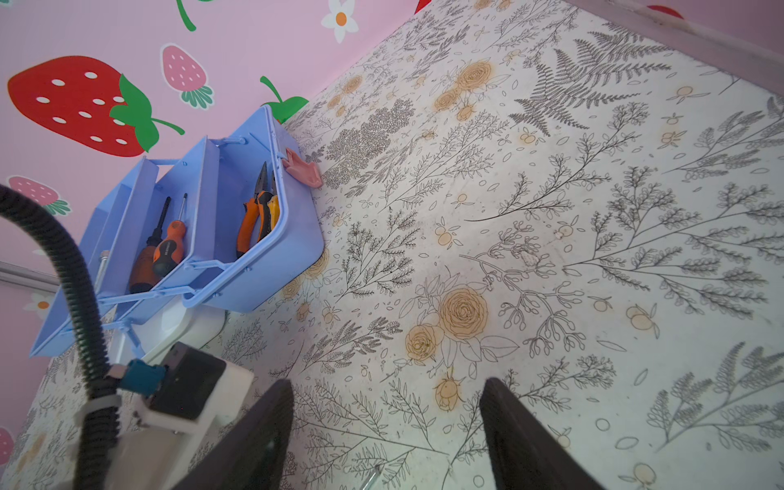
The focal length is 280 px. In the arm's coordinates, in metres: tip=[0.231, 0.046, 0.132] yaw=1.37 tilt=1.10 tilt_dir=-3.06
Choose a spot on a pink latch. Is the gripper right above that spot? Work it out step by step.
Pink latch: pixel (302, 172)
Where the gripper would land: (473, 407)
Offset right in the image: about -0.183 m
Offset up in the image: about 0.269 m
Image right, in the arm's axes = (cos(yaw), sin(yaw)) = (cos(1.37), sin(1.37)) = (0.199, 0.980)
Image up, in the arm's axes = (-sin(yaw), cos(yaw)) = (-0.980, 0.199)
Move = offset right * image right + offset up * image up = -0.183 * (0.199, 0.980) + 0.269 * (-0.980, 0.199) = (-0.300, -0.126) m
Target = tip + move = (0.231, 0.046) + (-0.300, -0.126) = (-0.069, -0.080) m
Distance to move = sqrt((-0.300)^2 + (-0.126)^2) = 0.325 m
Lined up (within 0.02 m)? 0.325 >= 0.02, so no
